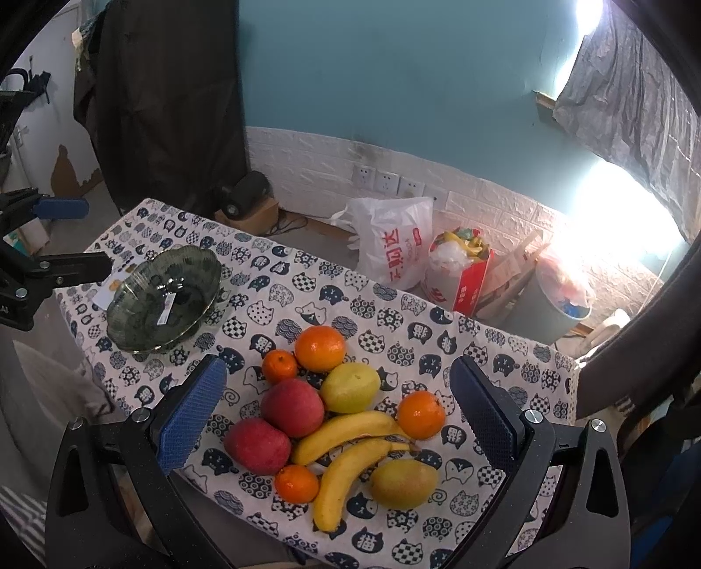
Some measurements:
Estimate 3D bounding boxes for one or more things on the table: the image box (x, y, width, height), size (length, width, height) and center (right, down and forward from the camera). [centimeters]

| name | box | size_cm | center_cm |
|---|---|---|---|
| orange fruit | [396, 391, 50, 49] | [6.1, 4.9, 5.0] | [8.6, 16.9, 30.6] |
| orange fruit | [294, 326, 52, 46] | [6.1, 5.7, 4.4] | [-4.1, 9.0, 35.2] |

